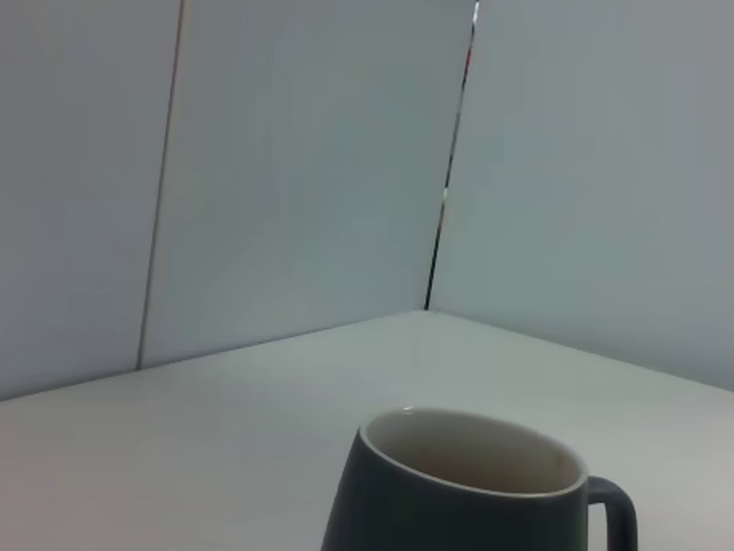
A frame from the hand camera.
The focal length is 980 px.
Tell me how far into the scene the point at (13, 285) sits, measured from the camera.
About 0.554 m.
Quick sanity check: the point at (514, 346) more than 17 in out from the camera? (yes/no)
Yes.
